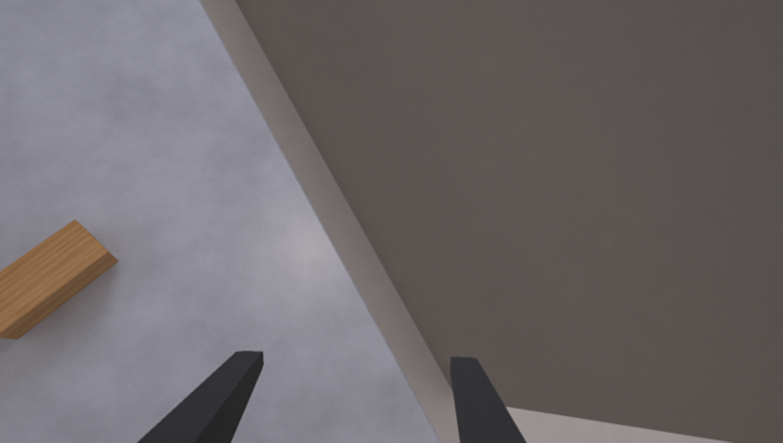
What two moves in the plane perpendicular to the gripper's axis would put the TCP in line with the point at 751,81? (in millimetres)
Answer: Right: 287 millimetres, then up: 81 millimetres
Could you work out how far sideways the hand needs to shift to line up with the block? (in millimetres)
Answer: Left: 229 millimetres
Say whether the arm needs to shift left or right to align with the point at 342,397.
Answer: Left
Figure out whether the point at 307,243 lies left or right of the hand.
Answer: Left
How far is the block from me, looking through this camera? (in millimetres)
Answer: 314 millimetres
